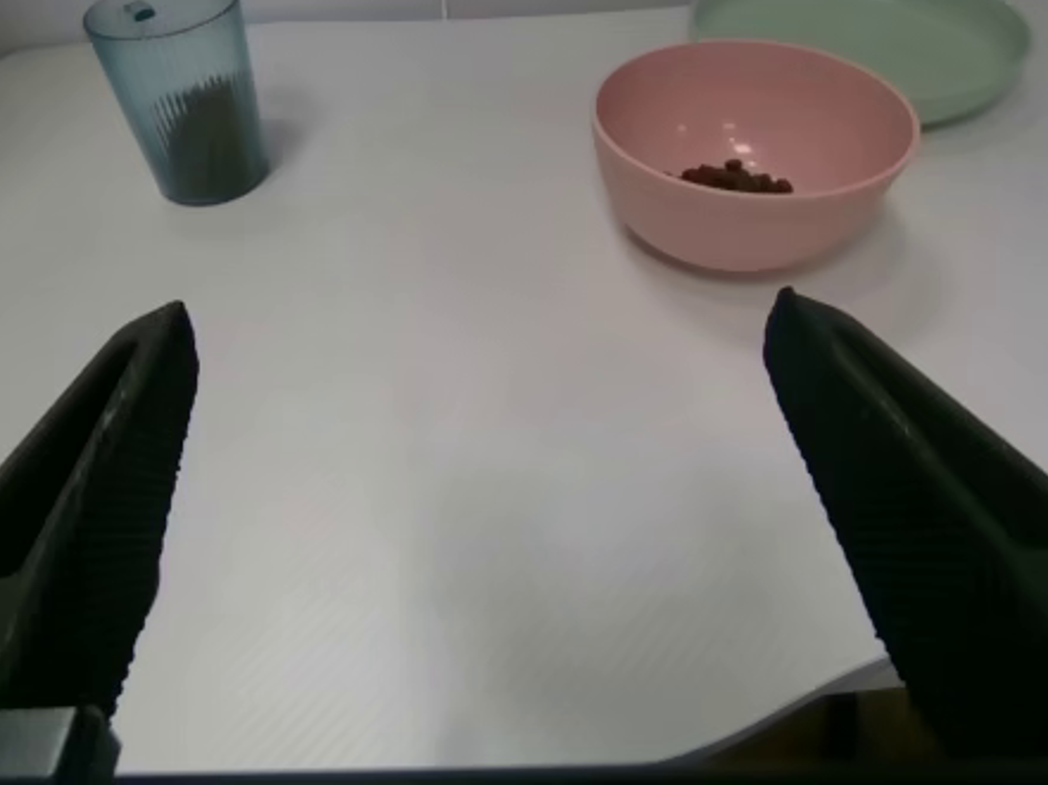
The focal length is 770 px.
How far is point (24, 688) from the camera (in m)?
0.068
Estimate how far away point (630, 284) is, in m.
0.395
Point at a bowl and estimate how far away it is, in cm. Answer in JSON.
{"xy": [756, 148], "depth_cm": 43.0}
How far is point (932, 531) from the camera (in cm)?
8.2
